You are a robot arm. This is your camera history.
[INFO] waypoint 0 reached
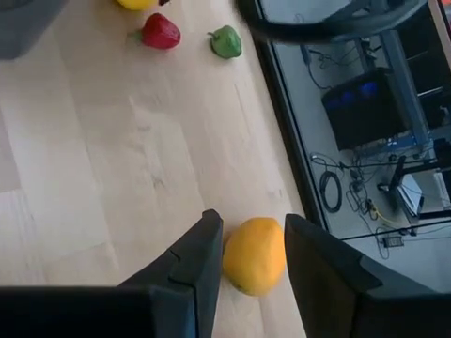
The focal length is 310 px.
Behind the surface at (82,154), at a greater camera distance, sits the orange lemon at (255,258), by 0.04 meters.
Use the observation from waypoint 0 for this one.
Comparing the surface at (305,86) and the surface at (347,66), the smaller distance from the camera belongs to the surface at (305,86).
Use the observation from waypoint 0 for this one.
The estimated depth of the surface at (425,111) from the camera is 2.22 meters.
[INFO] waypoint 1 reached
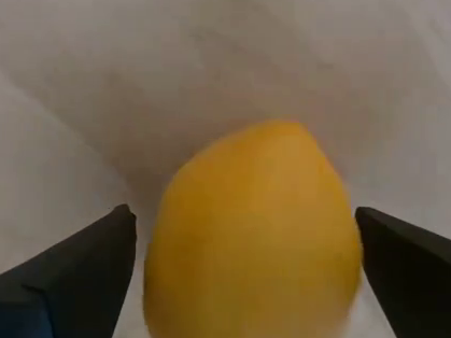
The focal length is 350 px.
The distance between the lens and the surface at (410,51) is 0.09 meters.
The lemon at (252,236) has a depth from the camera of 0.07 meters.
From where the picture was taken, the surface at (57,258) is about 0.07 meters away.
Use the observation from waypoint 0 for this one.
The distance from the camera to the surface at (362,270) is 0.07 meters.
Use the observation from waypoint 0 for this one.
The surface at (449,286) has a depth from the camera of 3.43 meters.
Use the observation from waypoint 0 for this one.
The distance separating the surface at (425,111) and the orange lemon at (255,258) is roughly 2.49 meters.
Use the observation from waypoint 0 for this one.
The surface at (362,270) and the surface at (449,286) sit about 4.43 meters from each other.
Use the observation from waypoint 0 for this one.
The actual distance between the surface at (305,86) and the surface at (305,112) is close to 0.24 meters.
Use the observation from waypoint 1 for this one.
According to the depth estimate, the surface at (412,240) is 0.08 meters from the camera.
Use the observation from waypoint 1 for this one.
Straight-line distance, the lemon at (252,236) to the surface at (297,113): 0.04 meters.
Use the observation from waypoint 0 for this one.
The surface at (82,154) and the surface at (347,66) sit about 3.14 meters from each other.
